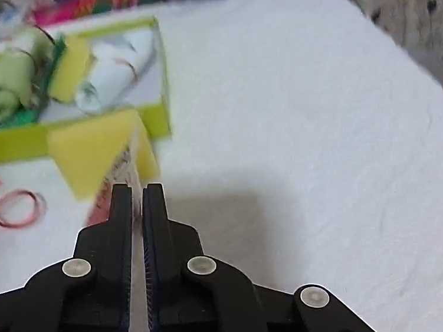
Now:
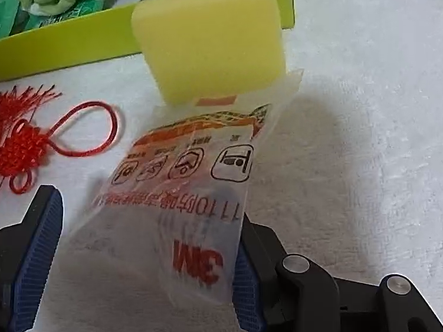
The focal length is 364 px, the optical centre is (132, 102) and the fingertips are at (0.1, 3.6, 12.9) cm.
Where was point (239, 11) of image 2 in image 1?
[117, 135]
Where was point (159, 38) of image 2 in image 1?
[65, 155]
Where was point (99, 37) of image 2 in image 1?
[29, 143]
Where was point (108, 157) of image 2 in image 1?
[33, 229]
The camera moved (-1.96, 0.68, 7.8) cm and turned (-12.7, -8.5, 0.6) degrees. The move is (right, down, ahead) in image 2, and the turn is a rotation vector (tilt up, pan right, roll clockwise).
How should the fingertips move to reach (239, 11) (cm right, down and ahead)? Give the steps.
Same point in image 1: (117, 135)
Lens distortion: too large to triangulate
Estimated depth: about 13.4 cm
Right of the camera: about 4.2 cm
Down from the camera: about -3.6 cm
Offset = (right, down, depth) - fingertips = (4.2, -3.6, 13.4) - (0.1, 3.6, 12.9) = (4.1, -7.2, 0.5) cm
Would the fingertips close on that exact spot? no
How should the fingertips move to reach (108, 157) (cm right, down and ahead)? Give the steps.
Same point in image 1: (33, 229)
Lens distortion: too large to triangulate
Estimated depth: about 16.7 cm
Right of the camera = (x - centre x) * depth / focal length = (108 - 132) * 16.7 / 364 = -1.1 cm
Down from the camera = (y - centre y) * depth / focal length = (157 - 102) * 16.7 / 364 = 2.5 cm
Offset = (right, down, depth) - fingertips = (-1.1, 2.5, 16.7) - (0.1, 3.6, 12.9) = (-1.2, -1.1, 3.8) cm
Would the fingertips close on that exact spot? no
